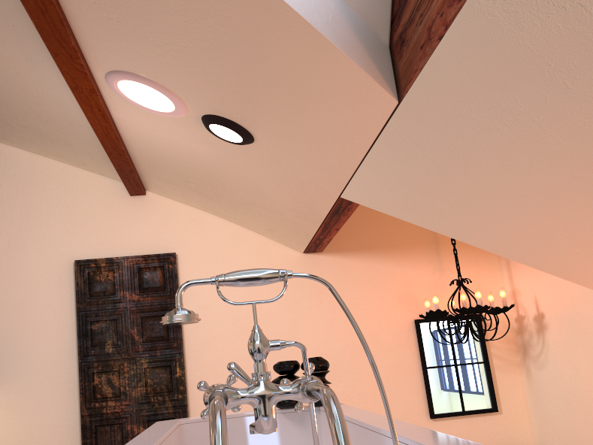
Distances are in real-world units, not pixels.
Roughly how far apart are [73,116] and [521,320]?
3.01 m

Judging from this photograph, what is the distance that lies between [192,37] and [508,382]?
3297 mm

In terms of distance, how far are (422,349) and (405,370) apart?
0.56 feet

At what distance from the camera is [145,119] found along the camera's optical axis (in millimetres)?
3064

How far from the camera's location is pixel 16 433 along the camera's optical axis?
403 centimetres

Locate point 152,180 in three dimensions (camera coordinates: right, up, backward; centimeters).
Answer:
(-90, 26, -415)

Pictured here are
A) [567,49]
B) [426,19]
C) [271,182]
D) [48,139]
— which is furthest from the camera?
[48,139]

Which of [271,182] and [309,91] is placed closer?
[309,91]

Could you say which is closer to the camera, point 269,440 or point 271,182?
point 269,440

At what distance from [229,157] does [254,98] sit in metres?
0.79

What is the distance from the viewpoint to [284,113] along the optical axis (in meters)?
2.39

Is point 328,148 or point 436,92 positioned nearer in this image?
point 436,92

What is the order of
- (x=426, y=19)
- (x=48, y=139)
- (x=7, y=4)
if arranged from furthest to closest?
(x=48, y=139), (x=7, y=4), (x=426, y=19)

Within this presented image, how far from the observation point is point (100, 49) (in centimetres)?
247

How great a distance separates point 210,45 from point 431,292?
2833 mm

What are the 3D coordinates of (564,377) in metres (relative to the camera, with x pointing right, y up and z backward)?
(1.55, -0.90, -3.88)

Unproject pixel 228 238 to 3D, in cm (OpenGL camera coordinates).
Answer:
(-45, -11, -444)

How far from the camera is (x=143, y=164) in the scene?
12.6 ft

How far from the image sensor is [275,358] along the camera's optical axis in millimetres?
4283

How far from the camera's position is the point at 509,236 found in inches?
80.3

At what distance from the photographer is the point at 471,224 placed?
2.18 meters

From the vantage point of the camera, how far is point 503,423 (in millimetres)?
4339

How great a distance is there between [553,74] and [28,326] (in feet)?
12.1
